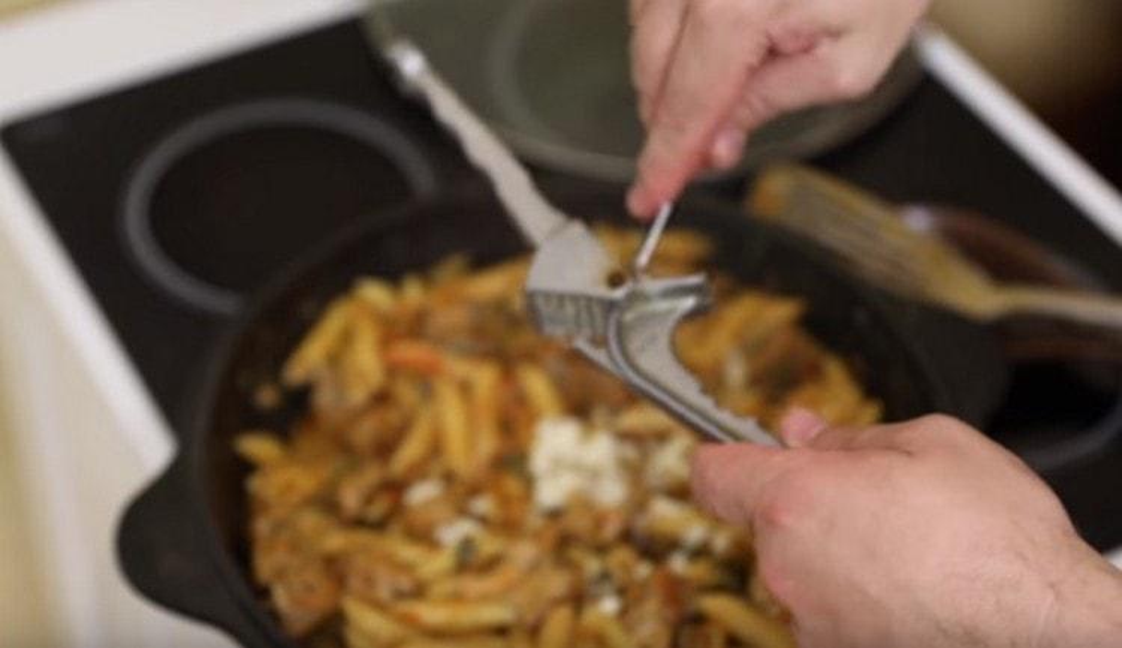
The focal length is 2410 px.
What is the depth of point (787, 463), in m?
0.777
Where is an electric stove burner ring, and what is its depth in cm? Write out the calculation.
Location: (240, 124)
Opposite edges: (123, 235), (383, 121)
Size in the image = sqrt((383 - 123)^2 + (235 - 121)^2) = 284 px
Real size ≈ 13.8 cm
Distance = focal length * real size / size in the image = 2410 * 13.8 / 284 = 117.1 cm
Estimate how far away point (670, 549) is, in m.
0.974
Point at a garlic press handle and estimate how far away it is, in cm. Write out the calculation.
Location: (477, 144)
Opposite edges: (391, 39), (552, 232)
Size in the image = sqrt((552 - 391)^2 + (232 - 39)^2) = 251 px
Real size ≈ 9.4 cm
Distance = focal length * real size / size in the image = 2410 * 9.4 / 251 = 90.3 cm
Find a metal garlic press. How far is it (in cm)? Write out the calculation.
Location: (587, 274)
Opposite edges: (386, 41), (772, 445)
Size in the image = sqrt((772 - 386)^2 + (445 - 41)^2) = 559 px
Real size ≈ 20.1 cm
Distance = focal length * real size / size in the image = 2410 * 20.1 / 559 = 86.7 cm
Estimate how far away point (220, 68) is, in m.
1.217
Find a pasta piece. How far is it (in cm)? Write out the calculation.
Location: (457, 615)
Opposite edges: (394, 614), (516, 615)
Size in the image = sqrt((516 - 394)^2 + (615 - 614)^2) = 122 px
Real size ≈ 4.8 cm
Distance = focal length * real size / size in the image = 2410 * 4.8 / 122 = 94.8 cm
